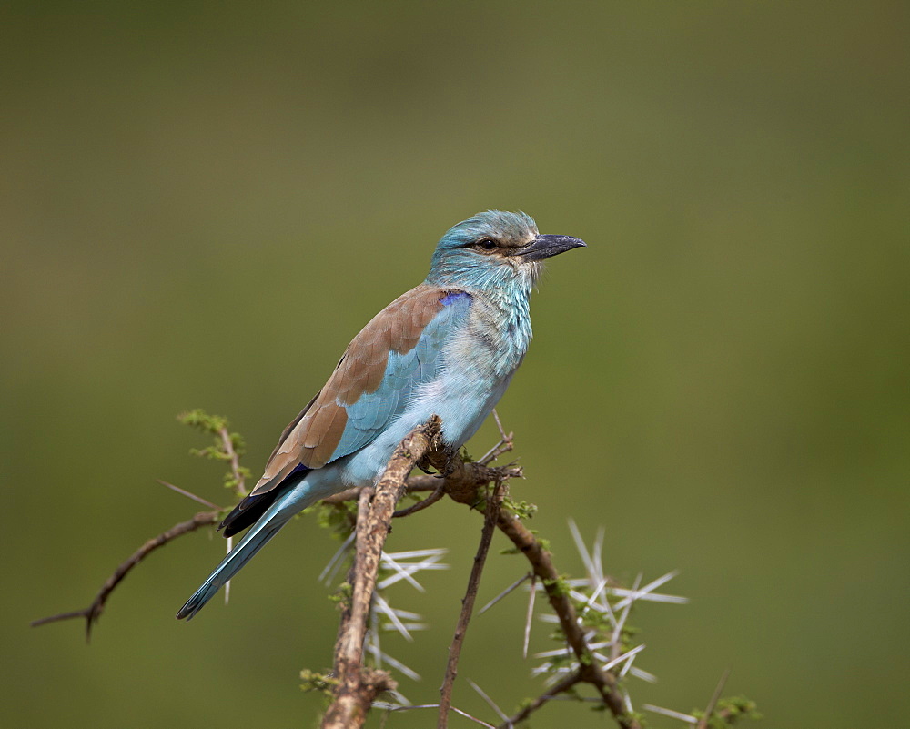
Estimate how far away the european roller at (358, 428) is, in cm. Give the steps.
Opposite edges: (494, 209), (189, 620)
Actual size: about 27.1 cm
Size in pixels = sqrt((494 - 189)^2 + (620 - 209)^2) = 512 px
Focal length: about 16130 px
Depth = focal length * actual size / size in pixels = 16130 * 27.1 / 512 = 853.8 cm
